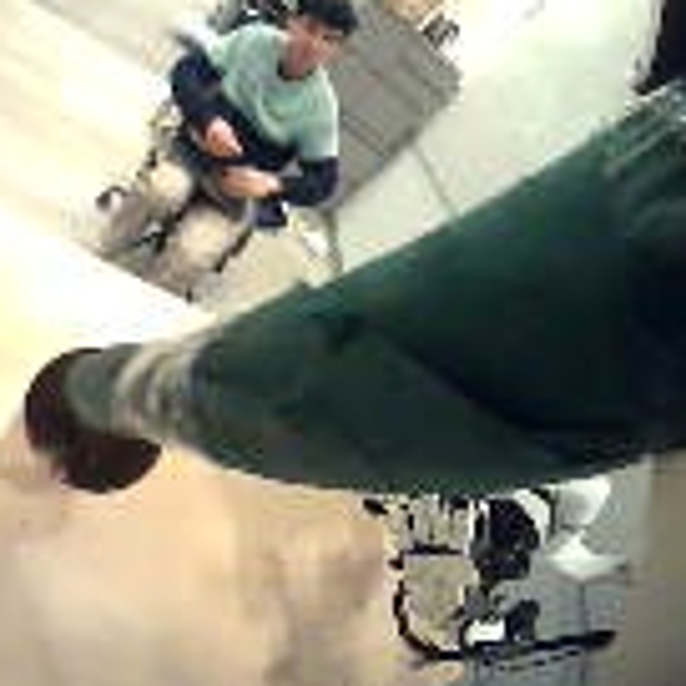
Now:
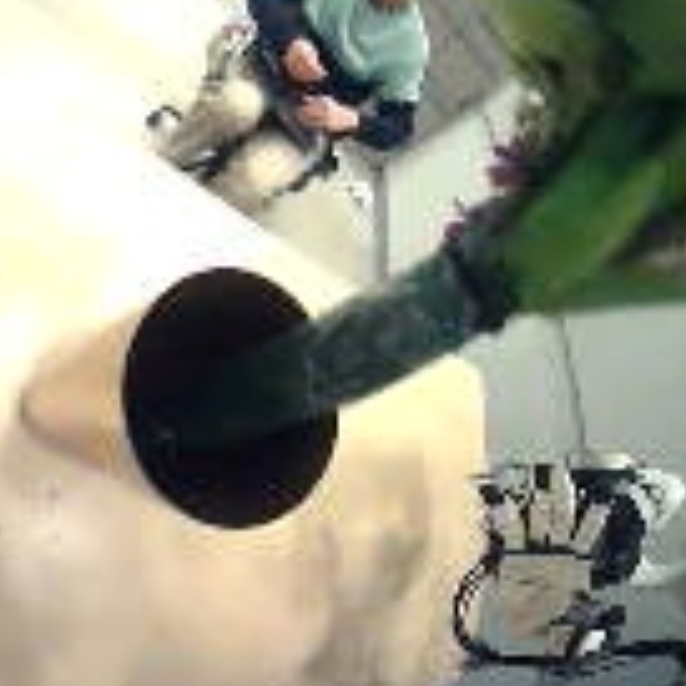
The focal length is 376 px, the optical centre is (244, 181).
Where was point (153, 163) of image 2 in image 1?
[85, 258]
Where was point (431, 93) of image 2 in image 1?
[364, 137]
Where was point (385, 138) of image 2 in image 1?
[315, 193]
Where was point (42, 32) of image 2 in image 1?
out of view
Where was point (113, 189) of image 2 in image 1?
[52, 284]
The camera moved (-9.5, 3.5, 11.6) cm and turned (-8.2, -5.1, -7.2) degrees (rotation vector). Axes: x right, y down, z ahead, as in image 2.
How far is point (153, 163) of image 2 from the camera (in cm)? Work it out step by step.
Match in image 1: (85, 258)
Lens distortion: too large to triangulate
Depth ≈ 52.2 cm
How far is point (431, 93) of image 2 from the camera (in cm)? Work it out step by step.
Match in image 1: (364, 137)
Lens distortion: too large to triangulate
Depth ≈ 206.7 cm
